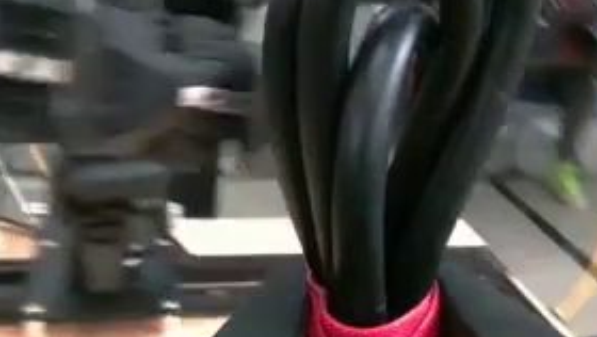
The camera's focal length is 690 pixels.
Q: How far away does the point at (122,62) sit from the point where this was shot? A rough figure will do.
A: approx. 28 centimeters
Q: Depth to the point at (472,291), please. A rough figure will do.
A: approx. 9 centimeters
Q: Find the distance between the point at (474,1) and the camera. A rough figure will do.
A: approx. 8 centimeters
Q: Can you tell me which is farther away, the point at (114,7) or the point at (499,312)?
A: the point at (114,7)
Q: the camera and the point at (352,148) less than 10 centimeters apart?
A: yes
